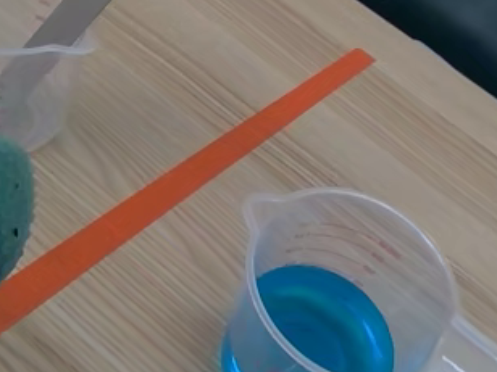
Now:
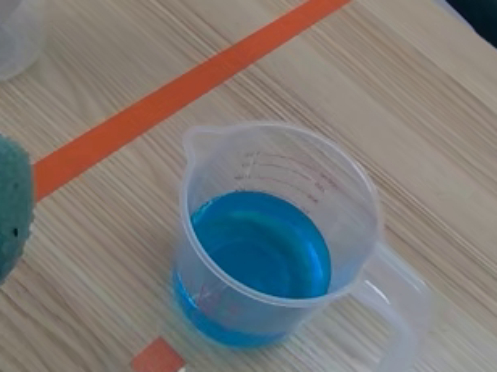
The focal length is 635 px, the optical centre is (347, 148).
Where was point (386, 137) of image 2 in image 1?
[420, 204]
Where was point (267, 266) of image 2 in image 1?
[320, 347]
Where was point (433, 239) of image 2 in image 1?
[481, 309]
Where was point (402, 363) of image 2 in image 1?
out of view
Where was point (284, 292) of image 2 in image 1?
out of view
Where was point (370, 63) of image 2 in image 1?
[395, 128]
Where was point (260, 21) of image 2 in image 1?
[283, 88]
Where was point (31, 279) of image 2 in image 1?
out of view
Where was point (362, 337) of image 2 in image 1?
out of view
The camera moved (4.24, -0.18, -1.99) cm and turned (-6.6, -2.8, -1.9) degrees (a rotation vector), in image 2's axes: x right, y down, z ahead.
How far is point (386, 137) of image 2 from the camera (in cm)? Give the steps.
Same point in image 1: (420, 204)
Lens distortion: small
With the camera's turn undone = (420, 204) rotated by (6.6, 2.8, 1.9) degrees = (451, 134)
Parallax in x = 451 - 386 = 65 px
Pixels from centre = 451 - 347 = 104 px
Depth = (focal length × move right - pixels from centre × move ahead) / parallax = (635 × 4.24 - 104 × (-1.99)) / 65 = (2692.4 - (-206.96)) / 65 = 2899.36 / 65 = 44.6 cm
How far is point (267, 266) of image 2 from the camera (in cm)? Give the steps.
Same point in image 1: (320, 347)
Lens distortion: small
With the camera's turn undone = (320, 347) rotated by (6.6, 2.8, 1.9) degrees = (346, 269)
Parallax in x = 346 - 267 = 79 px
Pixels from centre = 346 - 347 = -1 px
Depth = (focal length × move right - pixels from centre × move ahead) / parallax = (635 × 4.24 - (-1) × (-1.99)) / 79 = (2692.4 - 1.99) / 79 = 2690.41 / 79 = 34.1 cm
